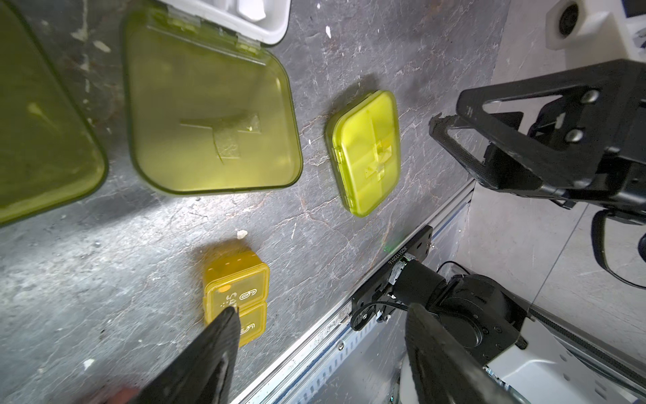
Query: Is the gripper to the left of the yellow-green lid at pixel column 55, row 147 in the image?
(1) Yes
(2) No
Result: 2
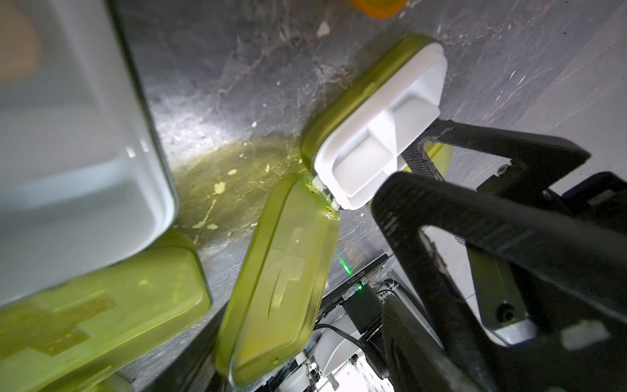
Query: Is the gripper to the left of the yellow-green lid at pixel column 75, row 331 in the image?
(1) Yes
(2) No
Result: 2
